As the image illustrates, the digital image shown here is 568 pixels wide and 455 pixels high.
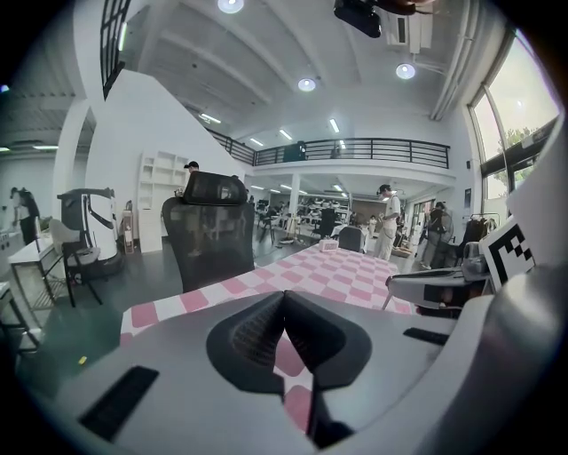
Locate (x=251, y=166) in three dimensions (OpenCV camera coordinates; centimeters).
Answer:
(-143.5, -273.9, 607.7)

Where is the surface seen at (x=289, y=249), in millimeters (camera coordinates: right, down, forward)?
(211, 663, 3458)

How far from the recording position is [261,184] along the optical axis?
6.784 metres

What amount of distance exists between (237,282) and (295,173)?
5.333 m

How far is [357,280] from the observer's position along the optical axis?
20.75 inches

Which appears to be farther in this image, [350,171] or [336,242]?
[350,171]

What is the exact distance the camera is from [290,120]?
5149 millimetres

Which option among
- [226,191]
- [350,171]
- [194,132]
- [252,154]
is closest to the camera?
[226,191]

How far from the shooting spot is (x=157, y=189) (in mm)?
2131

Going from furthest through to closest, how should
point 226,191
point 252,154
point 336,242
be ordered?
1. point 252,154
2. point 336,242
3. point 226,191

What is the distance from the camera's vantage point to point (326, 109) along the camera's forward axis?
14.721ft

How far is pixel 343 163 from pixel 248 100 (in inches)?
197.28

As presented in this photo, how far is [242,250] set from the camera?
812 mm

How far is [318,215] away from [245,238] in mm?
4613

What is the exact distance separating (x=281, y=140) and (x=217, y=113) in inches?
141.42

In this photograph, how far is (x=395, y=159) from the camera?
3.388 meters

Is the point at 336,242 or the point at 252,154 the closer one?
the point at 336,242

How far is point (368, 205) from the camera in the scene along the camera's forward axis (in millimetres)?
5756

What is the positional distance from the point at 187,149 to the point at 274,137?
4885 millimetres

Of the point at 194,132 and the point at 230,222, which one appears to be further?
the point at 194,132

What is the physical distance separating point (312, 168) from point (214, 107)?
5568 mm

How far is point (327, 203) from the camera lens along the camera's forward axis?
4.889m

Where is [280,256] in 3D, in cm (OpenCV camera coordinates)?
(-1.7, 72.9, 295.6)
